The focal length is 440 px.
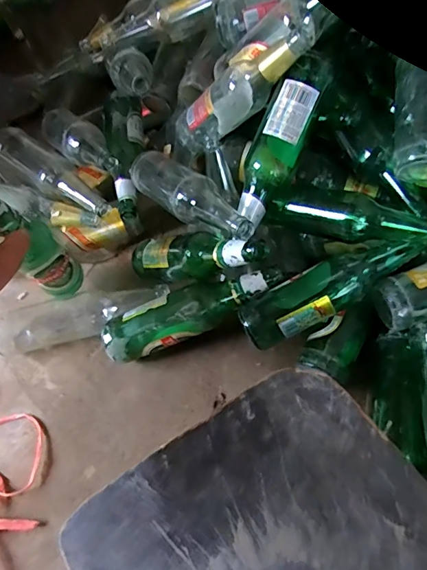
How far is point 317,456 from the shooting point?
0.393 meters

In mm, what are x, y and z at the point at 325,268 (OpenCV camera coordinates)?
(149, -21, 584)

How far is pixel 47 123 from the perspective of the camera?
0.807m

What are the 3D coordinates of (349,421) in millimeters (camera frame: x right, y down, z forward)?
(125, 126, 407)

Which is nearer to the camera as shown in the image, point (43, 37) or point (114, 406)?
point (114, 406)

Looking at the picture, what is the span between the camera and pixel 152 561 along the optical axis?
0.364 meters

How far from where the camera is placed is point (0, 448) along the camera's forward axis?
628mm

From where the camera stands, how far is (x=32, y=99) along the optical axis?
3.265ft

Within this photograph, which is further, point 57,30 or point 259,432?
point 57,30

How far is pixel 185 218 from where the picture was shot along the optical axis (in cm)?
61.6

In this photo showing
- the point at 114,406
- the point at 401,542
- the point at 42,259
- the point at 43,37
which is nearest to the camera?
the point at 401,542

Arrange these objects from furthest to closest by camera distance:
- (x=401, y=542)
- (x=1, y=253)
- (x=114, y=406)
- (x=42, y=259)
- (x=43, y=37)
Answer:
(x=43, y=37)
(x=114, y=406)
(x=42, y=259)
(x=1, y=253)
(x=401, y=542)

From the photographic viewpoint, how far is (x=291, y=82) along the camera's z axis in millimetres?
566

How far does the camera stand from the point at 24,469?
60.0 centimetres

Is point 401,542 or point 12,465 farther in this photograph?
point 12,465

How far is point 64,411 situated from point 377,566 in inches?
18.05

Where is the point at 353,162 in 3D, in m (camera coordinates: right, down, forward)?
(0.197, -0.172, 0.619)

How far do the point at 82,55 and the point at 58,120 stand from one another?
0.226 m

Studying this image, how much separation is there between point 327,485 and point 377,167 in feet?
1.358

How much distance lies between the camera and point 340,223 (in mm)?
579

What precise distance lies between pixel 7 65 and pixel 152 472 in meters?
1.264

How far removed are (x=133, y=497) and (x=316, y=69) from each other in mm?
545

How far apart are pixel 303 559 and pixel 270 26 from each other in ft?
2.135
